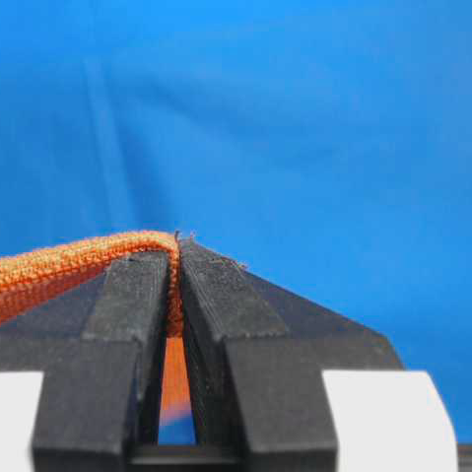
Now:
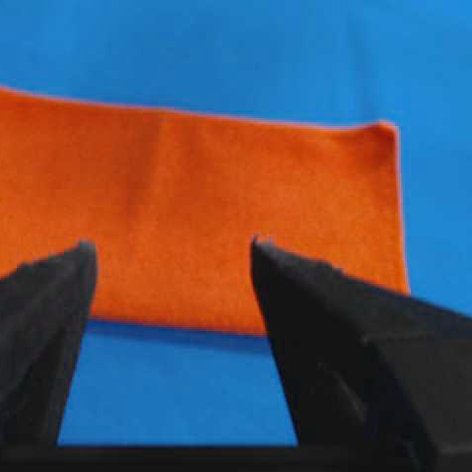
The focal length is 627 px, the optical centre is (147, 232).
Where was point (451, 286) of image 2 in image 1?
out of view
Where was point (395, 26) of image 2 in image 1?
[186, 135]
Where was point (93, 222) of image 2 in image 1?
out of view
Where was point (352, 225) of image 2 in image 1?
out of view
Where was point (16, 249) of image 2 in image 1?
out of view
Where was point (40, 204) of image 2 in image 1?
out of view
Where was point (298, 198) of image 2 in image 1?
out of view
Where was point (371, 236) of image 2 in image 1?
out of view
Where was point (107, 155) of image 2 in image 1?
out of view
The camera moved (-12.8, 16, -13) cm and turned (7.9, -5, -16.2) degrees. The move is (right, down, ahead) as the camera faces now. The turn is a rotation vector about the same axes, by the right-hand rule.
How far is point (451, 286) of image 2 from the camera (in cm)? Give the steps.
Match in image 1: out of view, so can't triangulate
Depth: about 35.3 cm
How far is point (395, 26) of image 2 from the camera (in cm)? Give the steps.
Match in image 1: (186, 135)
Lens distortion: small
With the camera's turn undone = (186, 135) rotated by (-7.9, 5, 16.2) degrees = (254, 243)
Parallax in y = 243 - 26 = 217 px
Pixels from centre = 243 - 232 = 11 px
Depth = (focal length * move down - pixels from centre * move ahead) / parallax = (627 * 16 - 11 * (-13)) / 217 = (10032 - (-143)) / 217 = 10175 / 217 = 46.9 cm
